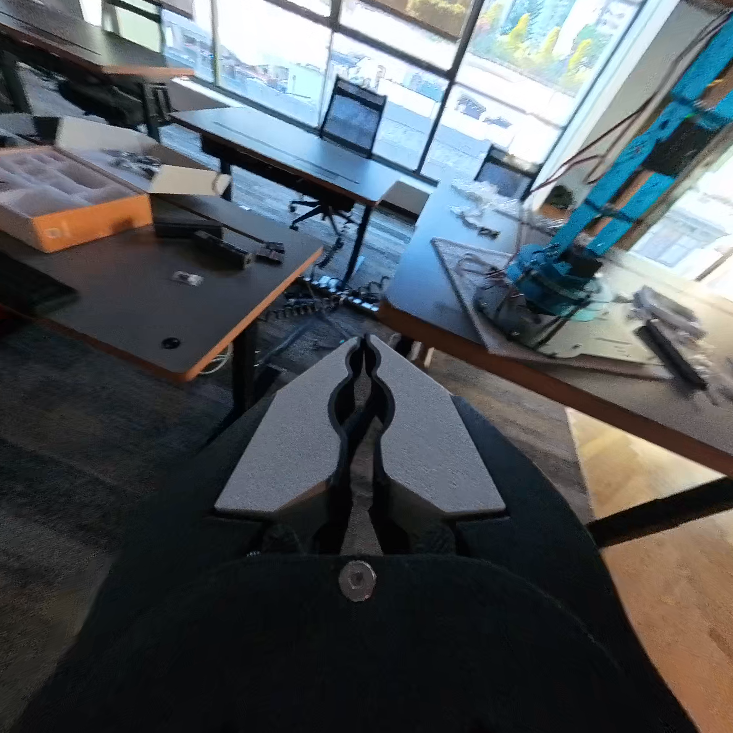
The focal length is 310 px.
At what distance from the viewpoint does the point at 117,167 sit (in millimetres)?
938

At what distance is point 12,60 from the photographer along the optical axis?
2.027 m

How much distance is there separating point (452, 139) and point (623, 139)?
12.176 ft

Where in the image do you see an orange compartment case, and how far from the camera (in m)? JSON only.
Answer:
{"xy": [67, 202], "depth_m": 0.757}

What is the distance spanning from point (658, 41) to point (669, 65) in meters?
0.169

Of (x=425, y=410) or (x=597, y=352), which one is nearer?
(x=425, y=410)

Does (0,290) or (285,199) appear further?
(285,199)

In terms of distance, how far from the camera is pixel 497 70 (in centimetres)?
279.8

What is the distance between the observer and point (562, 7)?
2466 mm

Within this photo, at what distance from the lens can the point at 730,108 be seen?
25.9 cm

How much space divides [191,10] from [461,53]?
2675 mm

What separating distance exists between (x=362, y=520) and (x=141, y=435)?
922 millimetres

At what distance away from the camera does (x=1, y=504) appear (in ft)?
3.082

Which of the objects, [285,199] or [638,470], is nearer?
[638,470]

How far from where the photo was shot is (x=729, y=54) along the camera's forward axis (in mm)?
233

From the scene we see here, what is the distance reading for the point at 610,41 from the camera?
251.2 centimetres

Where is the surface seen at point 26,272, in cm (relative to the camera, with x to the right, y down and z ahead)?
(-71.4, -19.9, 64.6)

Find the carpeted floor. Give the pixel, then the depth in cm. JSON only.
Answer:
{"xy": [79, 436], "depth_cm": 112.1}

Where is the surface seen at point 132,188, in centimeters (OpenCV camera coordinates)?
(-65.9, -50.3, 86.6)
